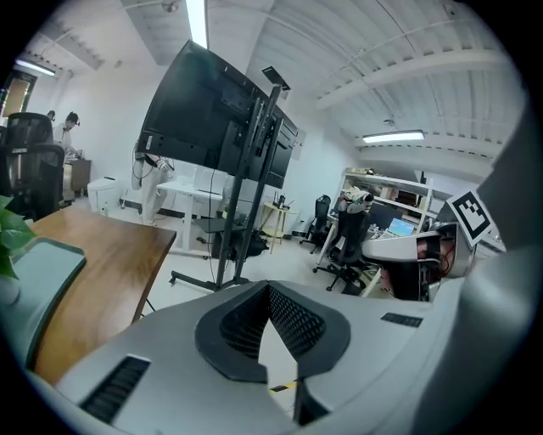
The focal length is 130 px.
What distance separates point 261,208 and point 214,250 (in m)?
1.095

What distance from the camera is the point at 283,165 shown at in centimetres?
121.3

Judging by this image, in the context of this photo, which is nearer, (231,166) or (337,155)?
(231,166)

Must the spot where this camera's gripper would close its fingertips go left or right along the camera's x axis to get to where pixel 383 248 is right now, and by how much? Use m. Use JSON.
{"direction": "right", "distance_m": 0.132}

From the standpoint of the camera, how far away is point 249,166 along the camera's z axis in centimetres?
85.6

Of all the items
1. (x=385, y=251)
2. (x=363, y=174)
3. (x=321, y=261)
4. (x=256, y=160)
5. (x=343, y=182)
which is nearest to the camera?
(x=385, y=251)

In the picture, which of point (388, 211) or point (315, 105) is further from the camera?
point (315, 105)

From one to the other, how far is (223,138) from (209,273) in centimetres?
122.9

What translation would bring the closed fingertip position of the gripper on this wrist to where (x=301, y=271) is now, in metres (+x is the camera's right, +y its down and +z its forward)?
(0.452, 0.762, 1.612)

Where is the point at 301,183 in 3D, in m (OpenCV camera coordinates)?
(0.661, -0.654, 2.558)

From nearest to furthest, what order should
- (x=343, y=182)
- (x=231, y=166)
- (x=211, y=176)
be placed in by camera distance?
(x=231, y=166)
(x=211, y=176)
(x=343, y=182)

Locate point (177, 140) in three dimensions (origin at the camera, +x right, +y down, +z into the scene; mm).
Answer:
(-439, -355, 485)

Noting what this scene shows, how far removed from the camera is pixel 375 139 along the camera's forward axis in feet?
6.272

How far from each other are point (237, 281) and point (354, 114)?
355.1 cm

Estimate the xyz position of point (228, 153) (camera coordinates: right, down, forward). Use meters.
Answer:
(-0.247, -0.372, 0.713)

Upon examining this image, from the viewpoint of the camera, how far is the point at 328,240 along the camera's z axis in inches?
76.96

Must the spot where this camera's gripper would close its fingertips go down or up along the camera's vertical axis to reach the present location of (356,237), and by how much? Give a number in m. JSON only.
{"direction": "down", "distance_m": 0.218}

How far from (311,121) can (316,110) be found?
0.321m

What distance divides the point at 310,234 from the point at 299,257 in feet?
3.405

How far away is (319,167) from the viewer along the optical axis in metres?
2.662

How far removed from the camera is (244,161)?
71.1 centimetres

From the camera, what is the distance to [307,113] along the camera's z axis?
2.142m

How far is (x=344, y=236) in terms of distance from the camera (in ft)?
4.853

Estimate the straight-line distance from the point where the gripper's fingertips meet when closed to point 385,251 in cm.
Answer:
13.4

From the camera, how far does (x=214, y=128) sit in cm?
60.9

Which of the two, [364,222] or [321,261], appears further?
[321,261]

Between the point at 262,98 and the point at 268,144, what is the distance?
365 millimetres
